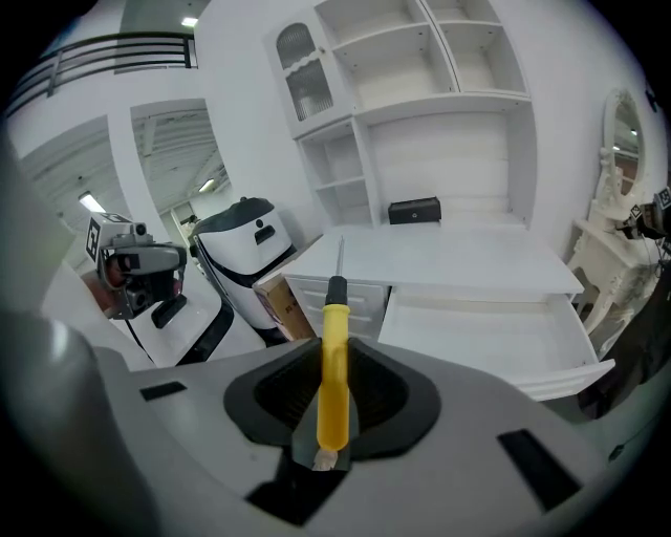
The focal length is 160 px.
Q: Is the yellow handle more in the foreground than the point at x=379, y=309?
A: yes
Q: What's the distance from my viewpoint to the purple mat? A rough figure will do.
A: This photo doesn't show any purple mat.
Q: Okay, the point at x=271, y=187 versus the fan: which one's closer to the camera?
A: I can't find the fan in this picture.
